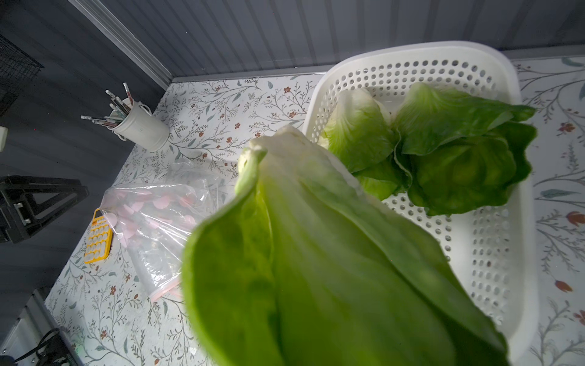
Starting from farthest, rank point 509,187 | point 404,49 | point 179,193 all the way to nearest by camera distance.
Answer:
point 179,193, point 404,49, point 509,187

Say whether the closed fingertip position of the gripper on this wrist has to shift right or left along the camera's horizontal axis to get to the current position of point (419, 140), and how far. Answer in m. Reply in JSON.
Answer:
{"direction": "right", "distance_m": 0.139}

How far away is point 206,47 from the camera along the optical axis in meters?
0.575

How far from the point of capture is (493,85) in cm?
25.1

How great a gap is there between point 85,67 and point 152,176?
14.23 inches

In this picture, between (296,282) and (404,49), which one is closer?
(296,282)

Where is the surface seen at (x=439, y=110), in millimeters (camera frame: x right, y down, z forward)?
(163, -67, 213)

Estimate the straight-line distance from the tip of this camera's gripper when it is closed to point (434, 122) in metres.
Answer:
0.217

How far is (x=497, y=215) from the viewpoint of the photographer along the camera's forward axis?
216 mm

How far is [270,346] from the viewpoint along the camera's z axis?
0.062m

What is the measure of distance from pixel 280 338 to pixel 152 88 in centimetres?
91.5

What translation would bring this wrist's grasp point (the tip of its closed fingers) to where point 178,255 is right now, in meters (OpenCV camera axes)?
(-0.165, 0.060, 0.226)

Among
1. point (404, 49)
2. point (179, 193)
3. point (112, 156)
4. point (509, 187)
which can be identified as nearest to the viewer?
point (509, 187)

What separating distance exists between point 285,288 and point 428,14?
17.90 inches

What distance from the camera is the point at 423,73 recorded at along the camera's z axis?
307 mm

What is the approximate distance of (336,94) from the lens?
34.5cm

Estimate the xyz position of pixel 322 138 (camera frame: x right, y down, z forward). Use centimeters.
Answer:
(6.2, -6.2, 32.6)

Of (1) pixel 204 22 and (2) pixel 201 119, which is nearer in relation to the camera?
(1) pixel 204 22

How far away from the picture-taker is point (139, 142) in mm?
569

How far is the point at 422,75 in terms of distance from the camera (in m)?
0.307

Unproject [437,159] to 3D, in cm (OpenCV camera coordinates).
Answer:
(15.0, -1.9, 19.9)

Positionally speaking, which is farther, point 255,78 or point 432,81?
point 255,78

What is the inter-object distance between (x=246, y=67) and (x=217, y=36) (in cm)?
9.8

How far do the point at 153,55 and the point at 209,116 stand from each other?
326 mm

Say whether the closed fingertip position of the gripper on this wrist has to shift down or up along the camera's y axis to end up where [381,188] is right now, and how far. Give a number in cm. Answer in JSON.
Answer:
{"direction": "up", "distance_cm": 4.1}

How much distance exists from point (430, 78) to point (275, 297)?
373mm

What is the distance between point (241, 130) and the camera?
50.1cm
